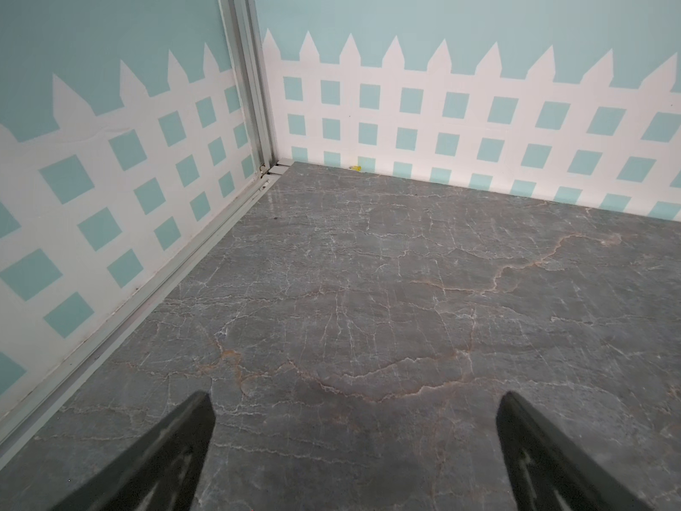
Let me know the depth of the spot at pixel [545, 318].
(1) 1.2 inches (2) 4.8 inches (3) 9.6 inches (4) 2.4 inches
3
is the spot at pixel [489, 471] nearer to camera compared to the spot at pixel [427, 117]
(1) No (2) Yes
2
Between the spot at pixel [498, 254] and the spot at pixel [319, 473], what's closest to the camera?
(1) the spot at pixel [498, 254] (2) the spot at pixel [319, 473]
2
Can you tell how far the spot at pixel [132, 69] is from the camera?
(1) 19.8 inches (2) 11.1 inches
2
how far away is the spot at pixel [446, 306] from the camera in this shot
(1) 6.9 inches (2) 14.5 inches (3) 10.0 inches (4) 21.1 inches
3
Q: distance between the spot at pixel [489, 471] and the spot at pixel [446, 306]?
(1) 0.8 inches (2) 2.6 inches (3) 1.5 inches (4) 4.6 inches
4
Quick check: how far is the spot at pixel [545, 318] from the spot at pixel [132, 69]?
(1) 17.4 inches (2) 25.9 inches
1
